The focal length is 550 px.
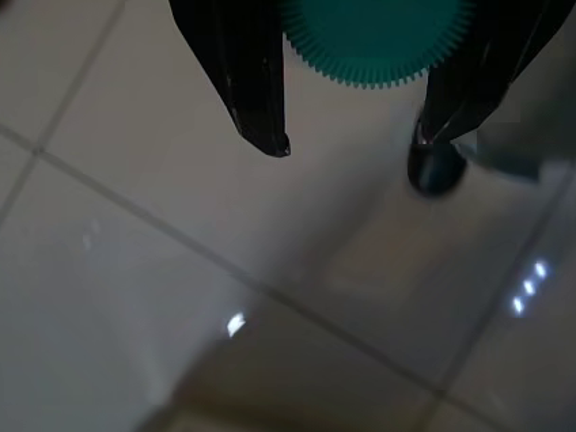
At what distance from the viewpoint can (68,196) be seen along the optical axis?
2.017 ft

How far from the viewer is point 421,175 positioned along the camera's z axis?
590 millimetres

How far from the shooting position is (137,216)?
0.62 m

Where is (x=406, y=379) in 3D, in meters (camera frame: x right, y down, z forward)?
(0.131, 0.180, 0.606)

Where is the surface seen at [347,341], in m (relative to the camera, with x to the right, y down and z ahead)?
(0.065, 0.138, 0.608)

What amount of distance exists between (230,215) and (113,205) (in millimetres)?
130

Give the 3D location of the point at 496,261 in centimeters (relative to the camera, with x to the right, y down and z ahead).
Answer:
(22.6, 4.9, 59.1)

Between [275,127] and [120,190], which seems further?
[120,190]

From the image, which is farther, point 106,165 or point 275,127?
point 106,165

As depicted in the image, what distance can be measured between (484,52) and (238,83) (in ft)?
0.12

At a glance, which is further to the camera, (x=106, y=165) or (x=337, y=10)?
(x=106, y=165)

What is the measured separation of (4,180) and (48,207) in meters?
0.06

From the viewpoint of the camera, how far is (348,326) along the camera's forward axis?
1.989ft

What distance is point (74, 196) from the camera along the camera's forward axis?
0.61 metres

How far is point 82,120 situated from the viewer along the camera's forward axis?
62.0cm

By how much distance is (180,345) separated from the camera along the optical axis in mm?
609

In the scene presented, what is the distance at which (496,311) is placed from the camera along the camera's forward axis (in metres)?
0.60

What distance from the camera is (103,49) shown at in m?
0.62

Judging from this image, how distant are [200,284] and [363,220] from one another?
0.633 ft

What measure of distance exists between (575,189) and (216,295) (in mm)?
408

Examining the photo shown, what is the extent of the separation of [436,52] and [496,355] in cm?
59.4
